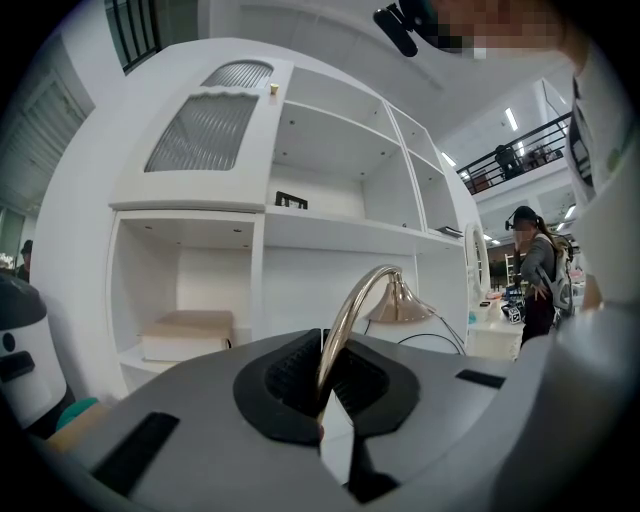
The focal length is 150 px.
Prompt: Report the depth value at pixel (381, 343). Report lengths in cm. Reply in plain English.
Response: Looks like 8.1 cm.

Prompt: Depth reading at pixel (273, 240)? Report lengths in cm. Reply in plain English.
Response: Approximately 40.0 cm.

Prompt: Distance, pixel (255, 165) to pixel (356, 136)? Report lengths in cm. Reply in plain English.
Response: Looks like 36.1 cm.

